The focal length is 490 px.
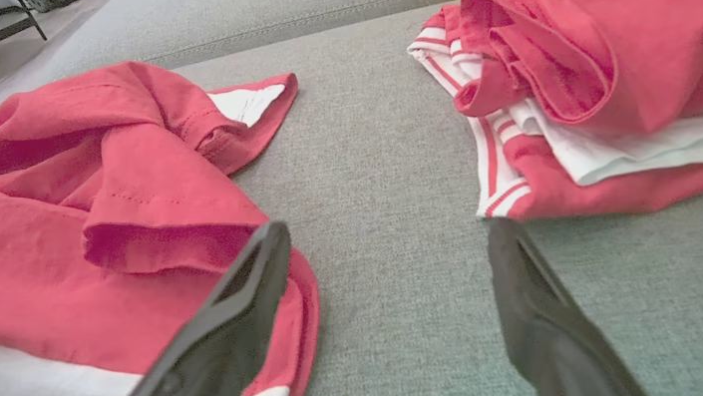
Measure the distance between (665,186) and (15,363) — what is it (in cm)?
23.9

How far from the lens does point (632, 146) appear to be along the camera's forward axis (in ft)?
0.540

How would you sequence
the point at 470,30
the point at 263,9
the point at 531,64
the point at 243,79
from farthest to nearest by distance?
the point at 263,9 → the point at 243,79 → the point at 470,30 → the point at 531,64

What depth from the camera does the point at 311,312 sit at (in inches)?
6.37

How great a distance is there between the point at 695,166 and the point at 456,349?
10.7cm

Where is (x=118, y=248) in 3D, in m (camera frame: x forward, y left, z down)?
(0.189, 0.087, 0.019)

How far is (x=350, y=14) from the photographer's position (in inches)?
22.63

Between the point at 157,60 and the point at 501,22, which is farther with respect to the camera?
the point at 157,60

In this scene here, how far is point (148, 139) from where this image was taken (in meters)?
0.211

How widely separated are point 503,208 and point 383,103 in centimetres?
11.1

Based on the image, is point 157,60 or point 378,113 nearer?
point 378,113

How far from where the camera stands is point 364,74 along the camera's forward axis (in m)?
0.293

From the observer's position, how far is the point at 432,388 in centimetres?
14.2

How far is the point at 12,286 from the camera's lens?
0.646 ft

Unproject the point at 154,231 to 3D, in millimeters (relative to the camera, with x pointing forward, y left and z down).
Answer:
(184, 72, 12)

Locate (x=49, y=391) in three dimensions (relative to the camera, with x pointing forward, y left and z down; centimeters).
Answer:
(17.3, 10.3, 6.6)

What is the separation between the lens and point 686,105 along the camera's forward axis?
0.169 metres

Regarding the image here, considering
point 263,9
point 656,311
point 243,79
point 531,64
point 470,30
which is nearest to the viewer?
point 656,311

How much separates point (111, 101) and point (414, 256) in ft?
0.513

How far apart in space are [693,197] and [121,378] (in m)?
0.204

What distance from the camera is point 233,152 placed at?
0.242 meters

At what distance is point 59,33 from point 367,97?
2.646 m

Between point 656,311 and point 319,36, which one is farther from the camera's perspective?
point 319,36
